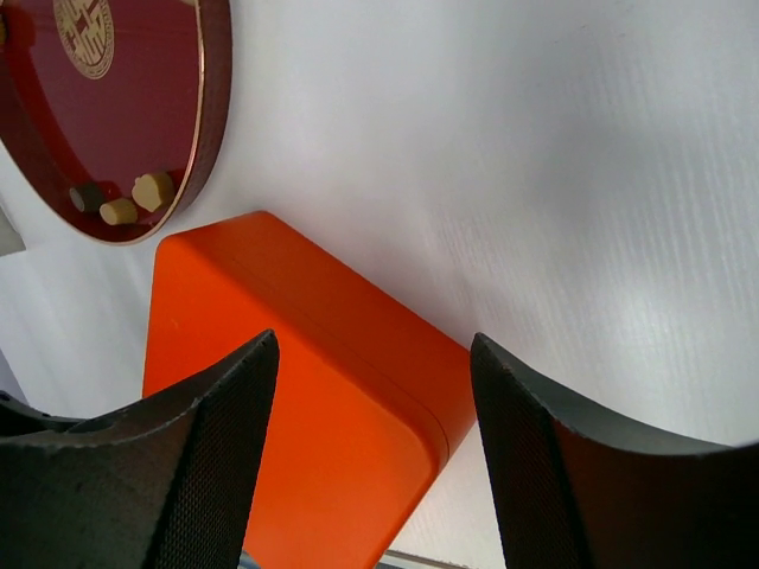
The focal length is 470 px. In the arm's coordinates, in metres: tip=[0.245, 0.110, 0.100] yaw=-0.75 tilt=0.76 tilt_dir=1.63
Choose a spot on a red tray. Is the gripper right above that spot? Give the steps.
Red tray: at (114, 85)
Where the gripper would land: (480, 266)
Gap right in the image ≈ -0.270 m
Gap up in the image ≈ 0.080 m
Image right, in the arm's axes = (cos(yaw), sin(yaw)) = (cos(-0.75), sin(-0.75)) = (0.732, -0.682)
Image up, in the arm's axes = (-sin(yaw), cos(yaw)) = (0.682, 0.732)
Move = gap right × image right + gap up × image up = -0.270 × (0.732, -0.682) + 0.080 × (0.682, 0.732) = (-0.143, 0.243) m
Goal = tip + move = (0.245, 0.110) + (-0.143, 0.243) = (0.102, 0.353) m
Distance to move = √((-0.143)² + 0.243²) = 0.282 m
Lined up (within 0.02 m)? 0.282 ≥ 0.02, so no
